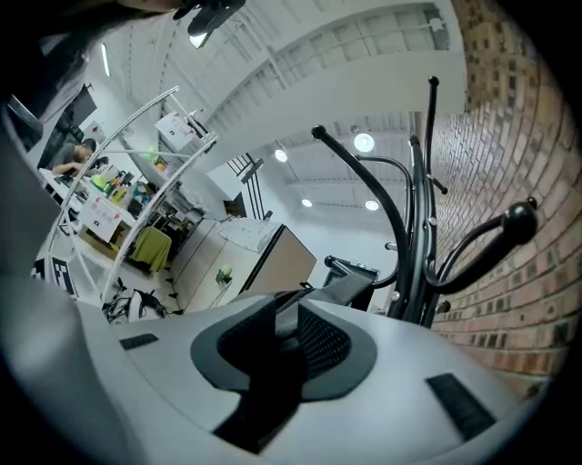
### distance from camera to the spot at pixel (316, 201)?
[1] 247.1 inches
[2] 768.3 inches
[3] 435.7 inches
1

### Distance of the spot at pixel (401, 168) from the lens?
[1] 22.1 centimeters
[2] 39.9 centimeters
1

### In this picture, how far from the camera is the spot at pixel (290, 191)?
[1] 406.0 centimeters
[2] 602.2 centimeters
2

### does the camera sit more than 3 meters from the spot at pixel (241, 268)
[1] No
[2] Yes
1

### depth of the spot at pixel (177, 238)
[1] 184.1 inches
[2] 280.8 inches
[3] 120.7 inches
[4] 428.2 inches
3

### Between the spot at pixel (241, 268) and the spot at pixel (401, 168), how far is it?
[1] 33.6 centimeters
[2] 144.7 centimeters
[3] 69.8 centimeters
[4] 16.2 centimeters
2

